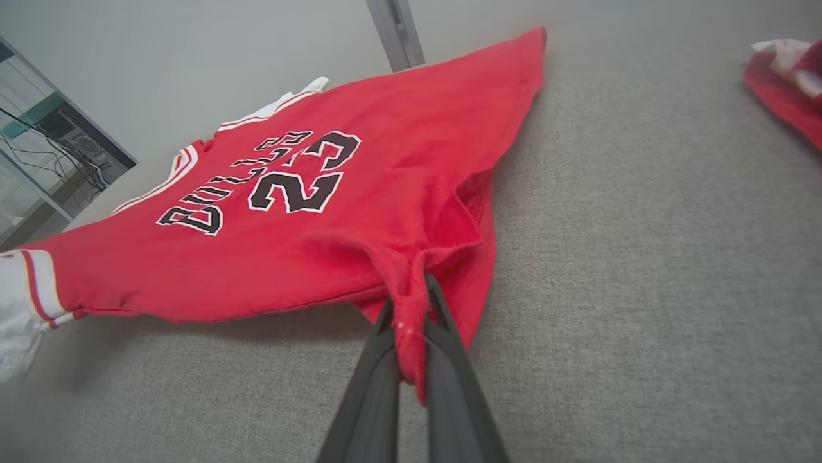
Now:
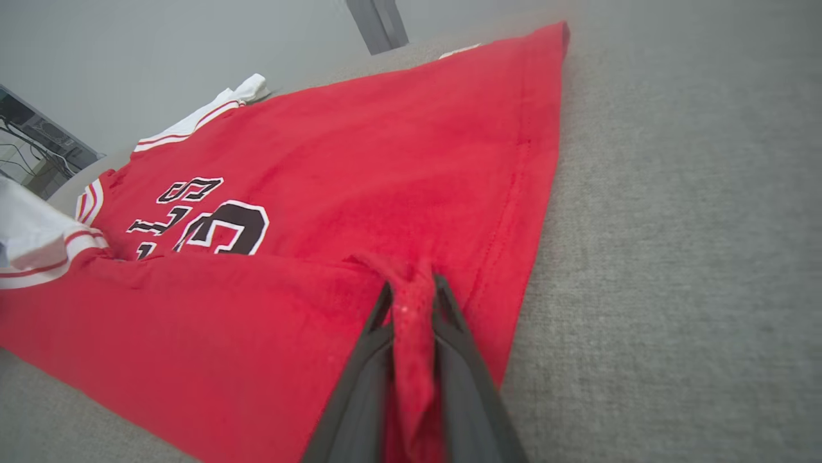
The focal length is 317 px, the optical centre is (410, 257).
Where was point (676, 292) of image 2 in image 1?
[603, 140]
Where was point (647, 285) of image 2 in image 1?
[589, 139]
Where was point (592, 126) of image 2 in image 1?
[562, 84]
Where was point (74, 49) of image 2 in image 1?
[137, 66]
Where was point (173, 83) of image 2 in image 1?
[221, 100]
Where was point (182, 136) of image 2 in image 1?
[263, 118]
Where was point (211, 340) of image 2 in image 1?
[337, 191]
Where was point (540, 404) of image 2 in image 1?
[536, 187]
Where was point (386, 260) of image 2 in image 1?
[449, 136]
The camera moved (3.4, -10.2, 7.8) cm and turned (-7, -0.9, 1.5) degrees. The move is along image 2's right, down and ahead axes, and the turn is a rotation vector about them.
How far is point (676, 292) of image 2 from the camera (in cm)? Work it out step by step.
Match in image 1: (603, 140)
Lens distortion: small
Corrected for the turn = (603, 140) rotated by (7, 0.9, -1.5) degrees = (617, 87)
Parallax in y = 87 − 292 = -205 px
Pixels from centre = 87 − 257 = -170 px
Depth = (focal length × move down − pixels from centre × move ahead) / parallax = (317 × (-10.2) − (-170) × 7.8) / (-205) = (-3233.4 − (-1326)) / (-205) = -1907.4 / (-205) = 9.3 cm
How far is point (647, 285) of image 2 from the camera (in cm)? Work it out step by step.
Match in image 1: (589, 139)
Lens distortion: small
Corrected for the turn = (589, 139) rotated by (7, 0.9, -1.5) degrees = (602, 86)
Parallax in y = 86 − 285 = -199 px
Pixels from centre = 86 − 257 = -171 px
Depth = (focal length × move down − pixels from centre × move ahead) / parallax = (317 × (-10.2) − (-171) × 7.8) / (-199) = (-3233.4 − (-1333.8)) / (-199) = -1899.6 / (-199) = 9.5 cm
